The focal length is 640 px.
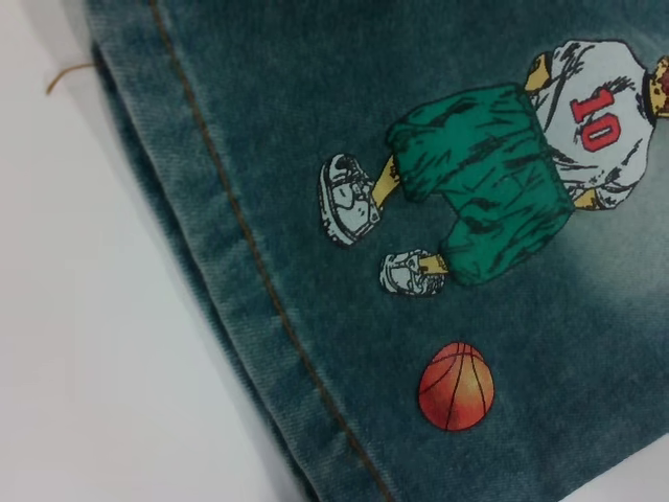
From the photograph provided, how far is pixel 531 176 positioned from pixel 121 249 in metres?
0.13

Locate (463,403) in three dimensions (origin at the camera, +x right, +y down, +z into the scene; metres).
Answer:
(0.042, 0.046, 0.198)

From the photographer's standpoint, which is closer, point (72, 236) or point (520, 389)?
point (72, 236)

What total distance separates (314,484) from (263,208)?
0.08 metres

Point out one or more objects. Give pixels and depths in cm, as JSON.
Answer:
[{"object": "hem", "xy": [241, 261], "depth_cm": 16.8}, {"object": "printed player", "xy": [502, 178], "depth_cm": 20.6}]

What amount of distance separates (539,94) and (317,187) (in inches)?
3.56

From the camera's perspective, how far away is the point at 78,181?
0.15 metres

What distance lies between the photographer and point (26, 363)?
148 millimetres

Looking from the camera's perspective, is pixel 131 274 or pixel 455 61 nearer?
pixel 131 274

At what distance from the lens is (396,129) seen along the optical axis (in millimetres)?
190

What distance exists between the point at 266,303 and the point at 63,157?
0.202ft

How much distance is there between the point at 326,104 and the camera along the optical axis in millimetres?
180

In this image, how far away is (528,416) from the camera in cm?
20.8

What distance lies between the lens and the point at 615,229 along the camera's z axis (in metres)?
0.23

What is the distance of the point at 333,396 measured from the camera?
17.9 centimetres

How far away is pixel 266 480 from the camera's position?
172mm

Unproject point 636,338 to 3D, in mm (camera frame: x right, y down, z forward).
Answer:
(112, 30, 233)

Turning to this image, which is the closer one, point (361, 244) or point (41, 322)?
point (41, 322)
